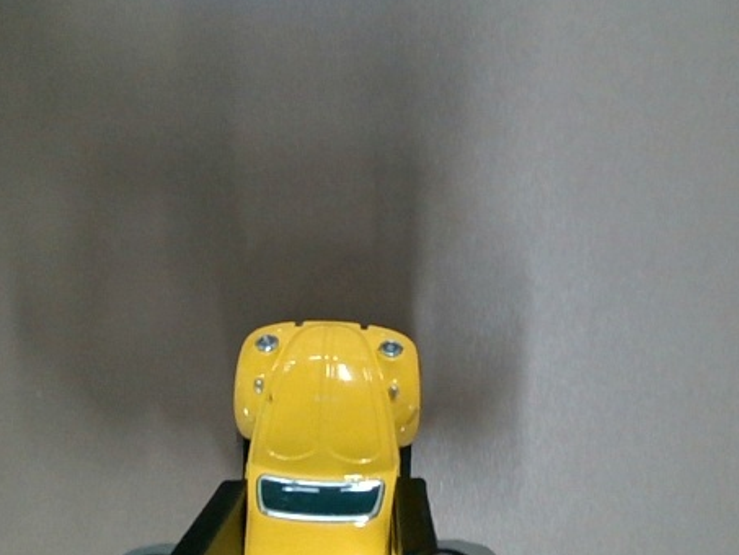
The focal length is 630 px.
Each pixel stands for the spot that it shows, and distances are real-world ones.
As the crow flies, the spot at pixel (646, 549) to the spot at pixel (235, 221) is 0.145 m.
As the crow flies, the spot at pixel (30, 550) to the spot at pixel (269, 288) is 0.102 m.
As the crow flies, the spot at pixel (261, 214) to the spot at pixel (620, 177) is 0.094 m.
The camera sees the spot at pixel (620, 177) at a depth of 0.165 m.
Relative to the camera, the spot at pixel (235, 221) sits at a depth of 0.166 m.
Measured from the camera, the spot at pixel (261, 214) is 0.166 m away.
